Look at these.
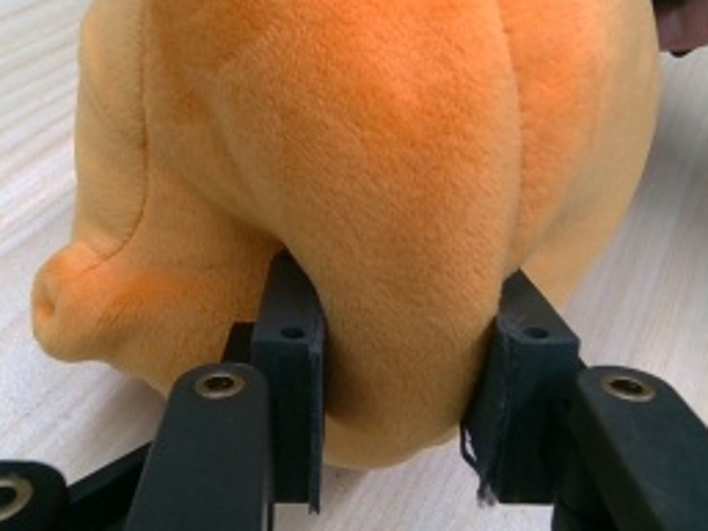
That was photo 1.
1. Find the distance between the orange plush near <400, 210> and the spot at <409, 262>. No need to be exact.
7 mm or so.
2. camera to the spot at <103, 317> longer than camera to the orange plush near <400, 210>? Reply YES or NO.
YES
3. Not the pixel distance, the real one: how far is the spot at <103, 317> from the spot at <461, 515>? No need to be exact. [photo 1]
Somewhere around 99 mm.
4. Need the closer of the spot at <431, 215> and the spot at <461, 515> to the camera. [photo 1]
I'd say the spot at <431, 215>.
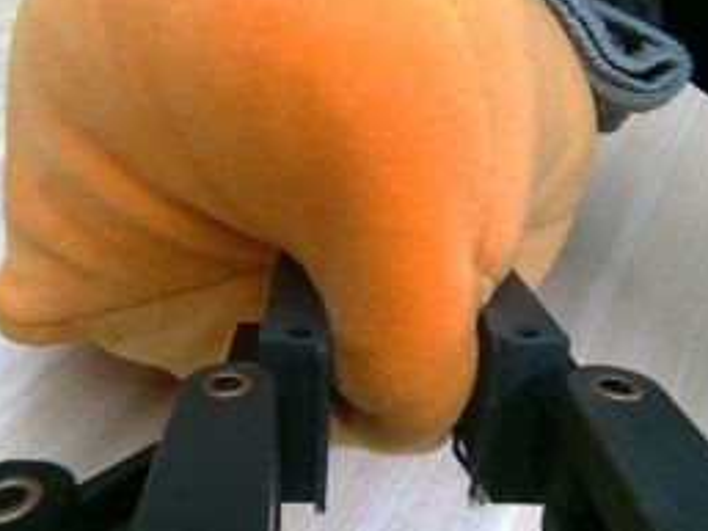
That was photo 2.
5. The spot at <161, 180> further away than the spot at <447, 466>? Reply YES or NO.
NO
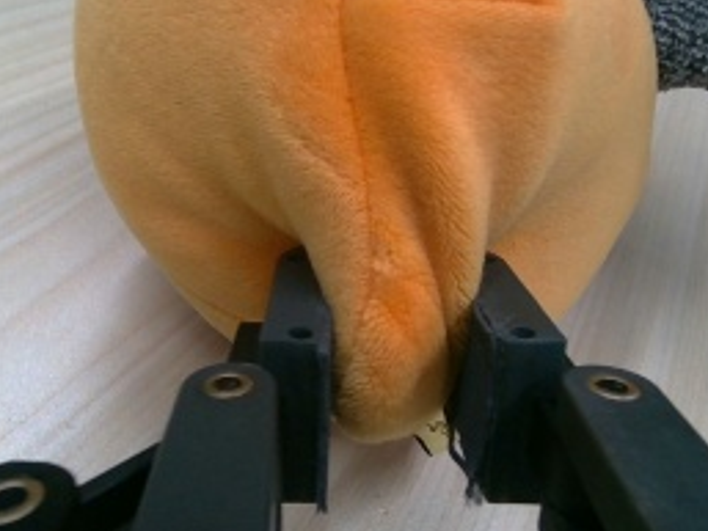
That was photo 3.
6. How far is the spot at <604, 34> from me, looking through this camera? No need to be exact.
I'd say 82 mm.
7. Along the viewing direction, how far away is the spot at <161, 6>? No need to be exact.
It's about 73 mm away.
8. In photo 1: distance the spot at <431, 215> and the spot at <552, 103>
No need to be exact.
I get 36 mm.
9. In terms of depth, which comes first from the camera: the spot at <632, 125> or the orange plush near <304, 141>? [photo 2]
The orange plush near <304, 141> is in front.
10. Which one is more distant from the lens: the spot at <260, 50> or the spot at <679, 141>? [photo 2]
The spot at <679, 141> is farther.
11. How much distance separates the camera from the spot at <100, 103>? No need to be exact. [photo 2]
About 80 mm.
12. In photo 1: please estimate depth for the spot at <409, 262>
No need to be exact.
About 78 mm from the camera.
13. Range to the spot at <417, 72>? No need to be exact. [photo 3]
Estimated at 70 mm.
